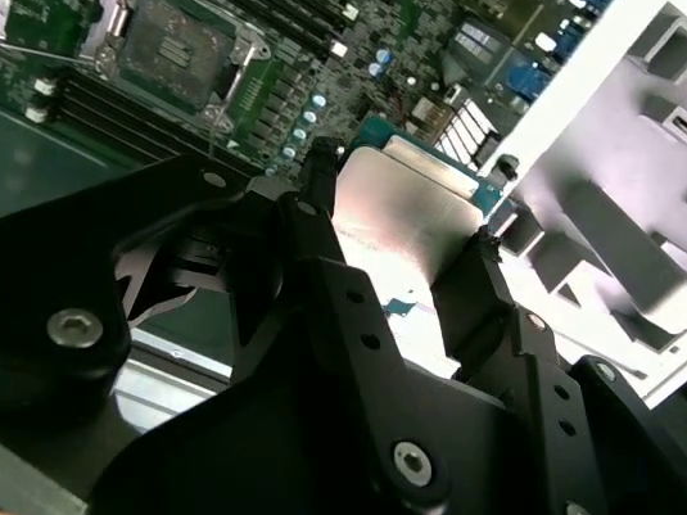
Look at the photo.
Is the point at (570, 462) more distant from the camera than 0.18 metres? No
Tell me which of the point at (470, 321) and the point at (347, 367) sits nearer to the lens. point at (347, 367)
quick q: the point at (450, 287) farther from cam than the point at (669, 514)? Yes
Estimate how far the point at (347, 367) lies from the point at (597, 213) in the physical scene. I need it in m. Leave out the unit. 0.338
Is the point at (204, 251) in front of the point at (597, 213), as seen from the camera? Yes
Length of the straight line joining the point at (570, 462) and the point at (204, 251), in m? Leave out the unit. 0.075
